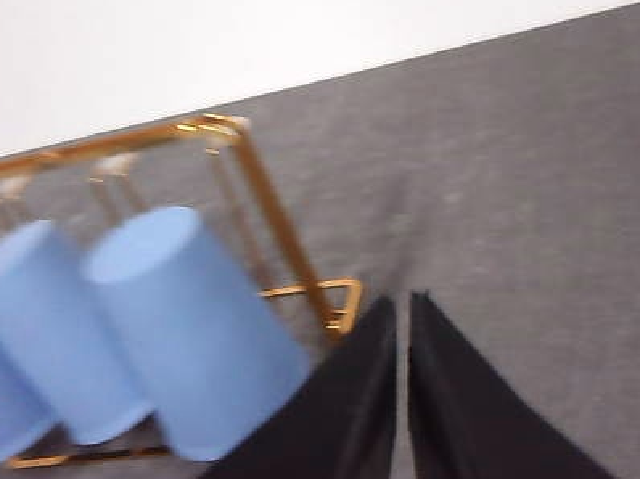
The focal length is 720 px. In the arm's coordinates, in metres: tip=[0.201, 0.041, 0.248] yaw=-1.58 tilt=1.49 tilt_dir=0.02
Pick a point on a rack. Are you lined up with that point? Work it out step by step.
Rack: at (272, 200)
Where the gripper would land if lowered straight down: below the picture
Offset right in the picture ~ -0.110 m
Offset up in the picture ~ 0.252 m
Picture right, in the arm's axes = (cos(yaw), sin(yaw)) = (cos(-1.58), sin(-1.58)) = (-0.009, -1.000)
Picture up, in the arm's axes = (-sin(yaw), cos(yaw)) = (1.000, -0.009)
Move = offset right * picture right + offset up * picture up = -0.110 * (-0.009, -1.000) + 0.252 * (1.000, -0.009) = (0.253, 0.108) m
Target = tip + move = (0.201, 0.041) + (0.253, 0.108) = (0.454, 0.149) m
Length of the move = sqrt(0.253**2 + 0.108**2) = 0.275 m
Lined up (within 0.02 m)? 0.275 >= 0.02, so no
